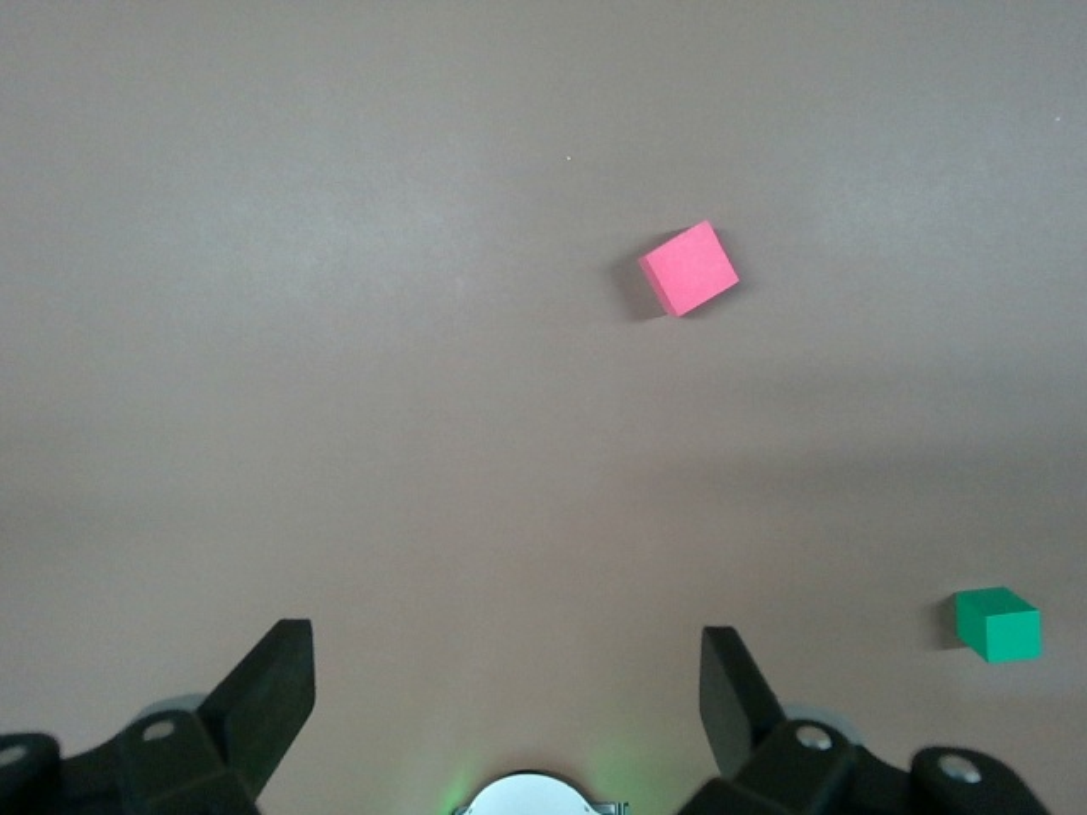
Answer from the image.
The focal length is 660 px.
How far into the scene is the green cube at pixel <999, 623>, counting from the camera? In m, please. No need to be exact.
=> Somewhere near 0.61 metres.
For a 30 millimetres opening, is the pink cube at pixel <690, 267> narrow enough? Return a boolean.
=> False
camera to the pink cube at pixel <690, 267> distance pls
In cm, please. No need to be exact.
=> It's roughly 55 centimetres from the lens.
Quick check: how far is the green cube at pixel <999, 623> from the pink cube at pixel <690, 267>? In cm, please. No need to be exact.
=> Close to 45 centimetres.
